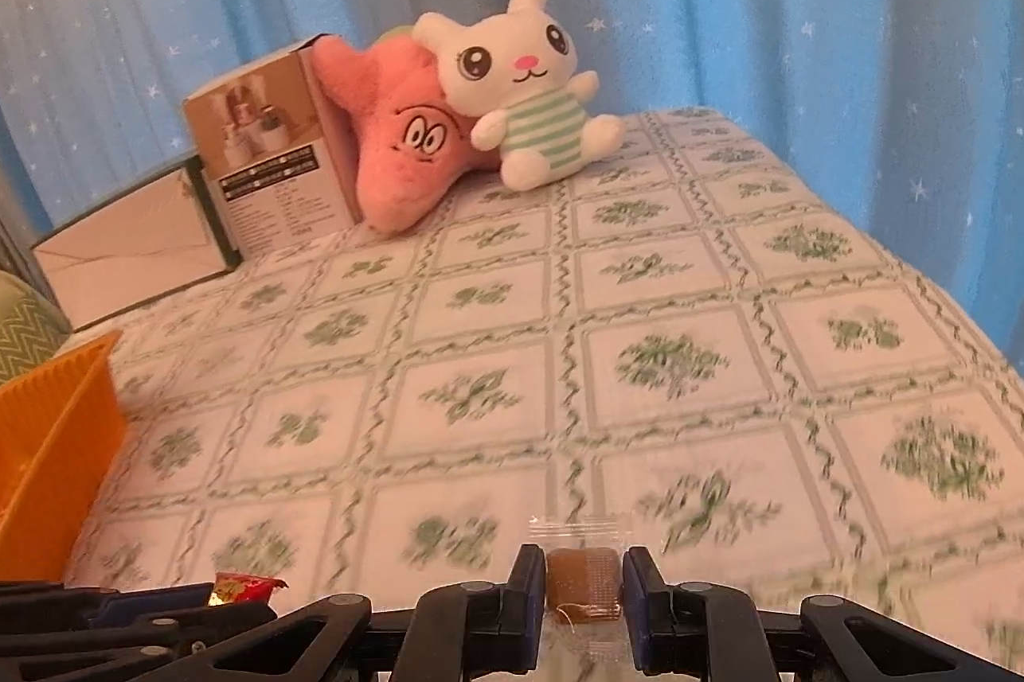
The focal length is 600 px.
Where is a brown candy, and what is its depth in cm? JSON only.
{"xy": [582, 584], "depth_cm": 13.1}
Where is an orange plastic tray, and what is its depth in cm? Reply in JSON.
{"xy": [73, 426], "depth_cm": 27.0}
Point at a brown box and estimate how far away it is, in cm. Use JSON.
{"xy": [276, 146], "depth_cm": 45.5}
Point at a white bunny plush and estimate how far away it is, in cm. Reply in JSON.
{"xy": [506, 71], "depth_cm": 41.7}
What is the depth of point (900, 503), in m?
0.204
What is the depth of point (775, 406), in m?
0.255
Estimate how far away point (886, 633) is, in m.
0.075
